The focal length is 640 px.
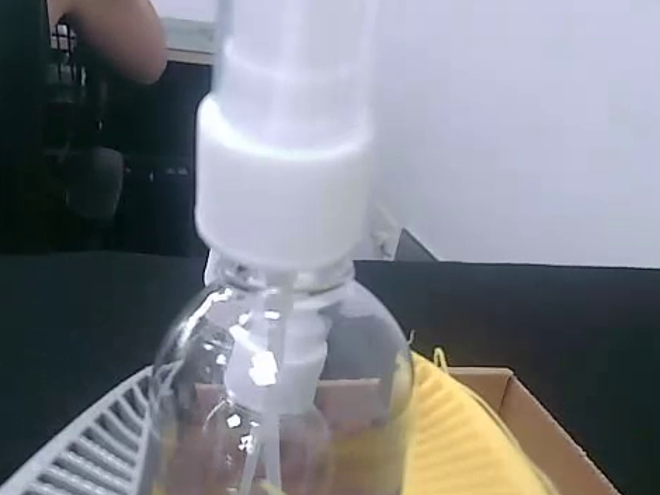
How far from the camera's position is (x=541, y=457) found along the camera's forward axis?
264mm

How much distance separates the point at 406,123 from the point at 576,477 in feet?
4.356

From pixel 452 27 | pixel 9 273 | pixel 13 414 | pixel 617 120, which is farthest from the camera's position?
pixel 452 27

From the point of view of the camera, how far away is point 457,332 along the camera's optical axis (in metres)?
0.412

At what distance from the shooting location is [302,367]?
9.2 centimetres

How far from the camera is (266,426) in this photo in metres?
0.092

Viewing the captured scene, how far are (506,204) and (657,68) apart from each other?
13.78 inches

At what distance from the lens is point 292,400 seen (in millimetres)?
92

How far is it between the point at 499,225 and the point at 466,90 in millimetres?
290

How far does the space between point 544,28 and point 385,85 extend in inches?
20.72

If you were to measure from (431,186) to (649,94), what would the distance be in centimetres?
53.6

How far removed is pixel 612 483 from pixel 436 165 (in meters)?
1.141

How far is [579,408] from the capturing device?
0.364 m

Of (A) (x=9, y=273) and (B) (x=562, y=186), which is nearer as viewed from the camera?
(A) (x=9, y=273)

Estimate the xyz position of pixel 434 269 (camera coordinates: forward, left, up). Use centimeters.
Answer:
(48.6, -7.8, -1.6)

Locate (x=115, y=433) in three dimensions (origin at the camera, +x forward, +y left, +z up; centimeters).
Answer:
(9.7, 3.3, -2.9)

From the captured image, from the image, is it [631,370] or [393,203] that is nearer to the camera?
[631,370]

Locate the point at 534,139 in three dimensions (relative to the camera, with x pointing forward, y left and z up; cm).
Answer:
(114.7, -35.3, 18.7)

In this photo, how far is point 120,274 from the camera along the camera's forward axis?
0.382 m

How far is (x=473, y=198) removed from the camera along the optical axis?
4.245 feet

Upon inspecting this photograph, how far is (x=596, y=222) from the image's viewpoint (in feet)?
3.375

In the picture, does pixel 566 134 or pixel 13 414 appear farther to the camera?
pixel 566 134

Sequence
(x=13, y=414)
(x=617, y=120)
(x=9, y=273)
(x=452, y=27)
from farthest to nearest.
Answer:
(x=452, y=27) → (x=617, y=120) → (x=9, y=273) → (x=13, y=414)
